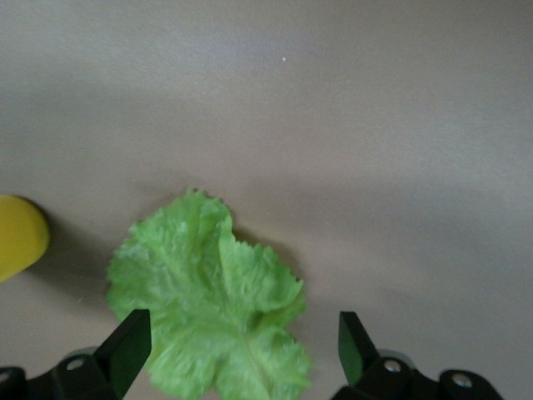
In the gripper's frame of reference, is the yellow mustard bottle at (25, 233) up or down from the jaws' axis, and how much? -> Up 0.039 metres
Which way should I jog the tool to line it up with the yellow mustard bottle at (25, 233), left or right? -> Left
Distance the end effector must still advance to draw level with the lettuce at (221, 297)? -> 0.029 metres
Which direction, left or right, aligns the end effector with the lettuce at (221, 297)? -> Left
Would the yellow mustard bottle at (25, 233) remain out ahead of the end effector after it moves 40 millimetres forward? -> No
